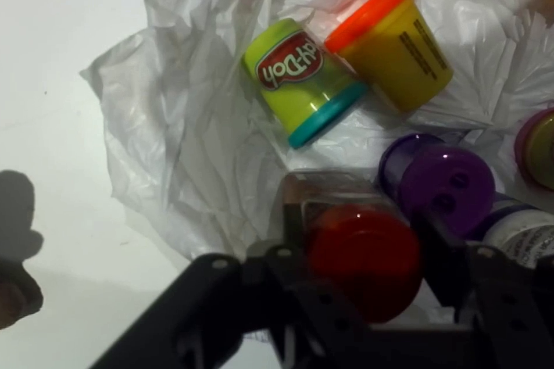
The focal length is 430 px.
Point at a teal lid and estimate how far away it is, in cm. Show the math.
Position in the image: (340, 102)
Endpoints: (290, 144), (363, 83)
Span in the image = √((363 − 290)² + (144 − 83)²) = 95 px
Physical span ≈ 4.7 cm
Distance = focal length × physical span ÷ span in the image = 430 × 4.7 ÷ 95 = 21.3 cm
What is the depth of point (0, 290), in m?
0.252
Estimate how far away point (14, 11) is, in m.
0.248
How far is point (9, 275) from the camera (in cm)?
27.4
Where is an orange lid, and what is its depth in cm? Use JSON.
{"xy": [374, 11], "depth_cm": 19.8}
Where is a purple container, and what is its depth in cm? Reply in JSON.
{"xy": [435, 175], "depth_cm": 20.0}
